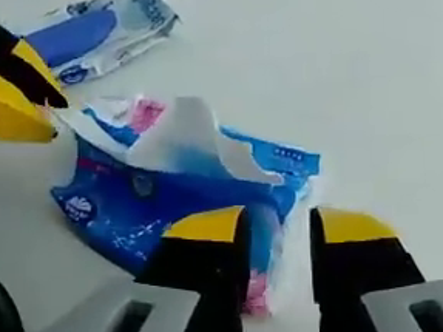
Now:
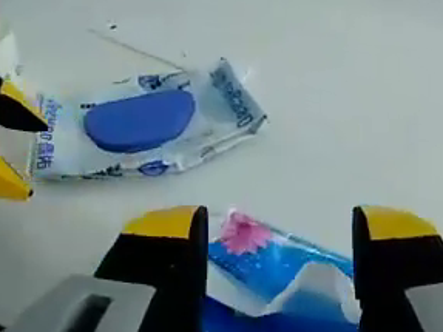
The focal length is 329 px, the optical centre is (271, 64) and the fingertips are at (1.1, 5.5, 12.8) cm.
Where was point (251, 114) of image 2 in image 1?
[163, 16]
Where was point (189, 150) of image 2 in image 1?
[105, 53]
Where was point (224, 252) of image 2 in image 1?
[130, 133]
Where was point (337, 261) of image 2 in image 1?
[252, 142]
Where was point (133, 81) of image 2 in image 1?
[62, 10]
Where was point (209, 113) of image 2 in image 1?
[128, 24]
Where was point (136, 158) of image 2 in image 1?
[58, 68]
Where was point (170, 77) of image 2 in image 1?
[95, 1]
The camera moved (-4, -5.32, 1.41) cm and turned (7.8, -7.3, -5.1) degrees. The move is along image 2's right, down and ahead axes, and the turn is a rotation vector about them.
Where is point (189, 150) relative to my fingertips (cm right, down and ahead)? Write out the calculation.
Same point in image 1: (105, 53)
Lens distortion: too large to triangulate
Depth ≈ 25.5 cm
Right of the camera ≈ -6.7 cm
Down from the camera ≈ 7.0 cm
Offset = (right, down, depth) - fingertips = (-6.7, 7.0, 25.5) - (1.1, 5.5, 12.8) = (-7.8, 1.5, 12.7) cm
Would closing now pinch that exact spot? no
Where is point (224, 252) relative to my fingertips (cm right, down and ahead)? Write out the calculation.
Same point in image 1: (130, 133)
Lens distortion: too large to triangulate
Depth ≈ 18.1 cm
Right of the camera ≈ -3.0 cm
Down from the camera ≈ 11.9 cm
Offset = (right, down, depth) - fingertips = (-3.0, 11.9, 18.1) - (1.1, 5.5, 12.8) = (-4.1, 6.4, 5.3) cm
Would closing now pinch that exact spot? no
